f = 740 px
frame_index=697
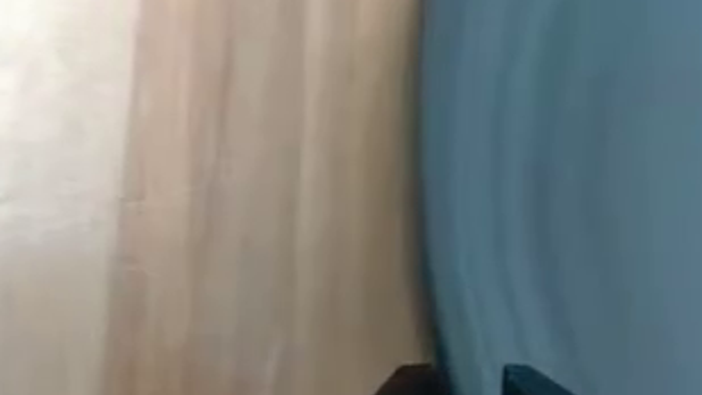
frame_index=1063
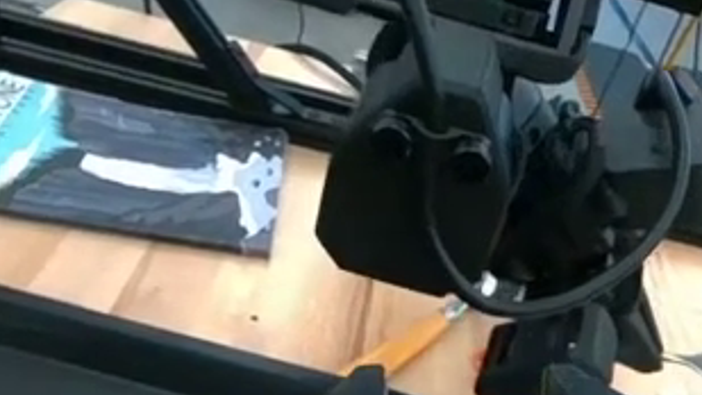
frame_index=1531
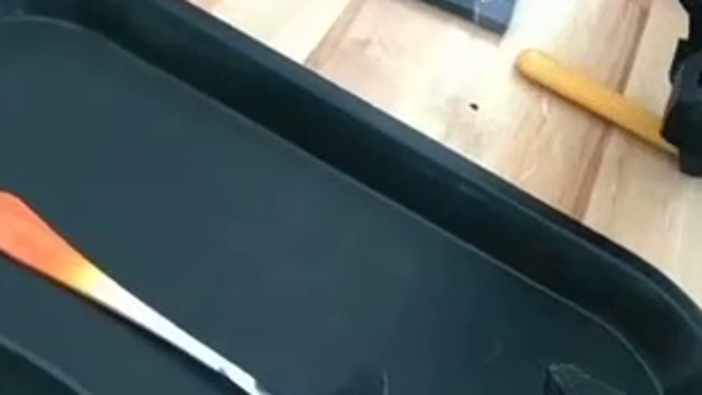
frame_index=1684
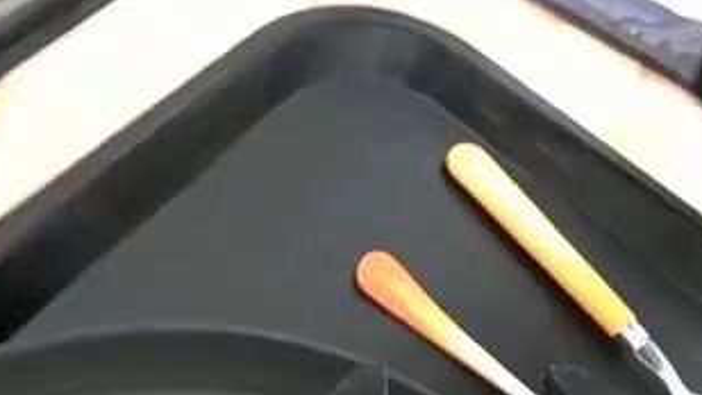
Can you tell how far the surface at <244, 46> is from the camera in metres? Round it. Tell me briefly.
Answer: 0.28 metres.
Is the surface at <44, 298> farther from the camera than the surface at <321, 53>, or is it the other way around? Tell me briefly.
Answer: The surface at <321, 53> is further.
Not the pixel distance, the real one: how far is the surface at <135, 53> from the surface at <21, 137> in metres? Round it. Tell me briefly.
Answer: I'd say 0.06 metres.
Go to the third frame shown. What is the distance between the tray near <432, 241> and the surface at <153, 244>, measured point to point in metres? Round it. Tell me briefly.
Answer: About 0.10 metres apart.
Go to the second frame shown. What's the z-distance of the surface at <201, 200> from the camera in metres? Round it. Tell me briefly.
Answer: Estimated at 0.49 metres.
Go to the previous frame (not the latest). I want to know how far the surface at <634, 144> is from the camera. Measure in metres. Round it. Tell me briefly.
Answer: That's 0.34 metres.
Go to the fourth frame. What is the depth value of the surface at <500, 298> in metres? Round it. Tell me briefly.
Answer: The depth is 0.27 metres.
